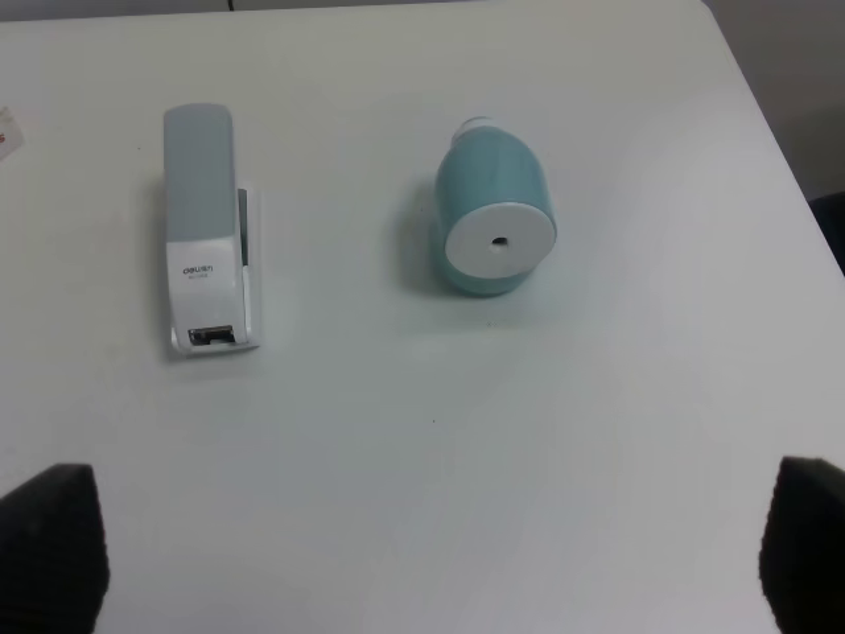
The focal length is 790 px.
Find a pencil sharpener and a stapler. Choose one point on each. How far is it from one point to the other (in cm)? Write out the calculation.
Pencil sharpener: pixel (493, 225), depth ≈ 40.9 cm
Stapler: pixel (205, 225), depth ≈ 42.0 cm
Difference across the image ≈ 15.1 cm
Depth difference = 42.0 - 40.9 = 1.1 cm
Total distance = sqrt(difference across the image^2 + depth difference^2) = sqrt(15.1^2 + 1.1^2) = 15.1 cm
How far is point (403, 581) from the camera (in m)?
0.373
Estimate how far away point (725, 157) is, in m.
0.541
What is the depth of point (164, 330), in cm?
46.1
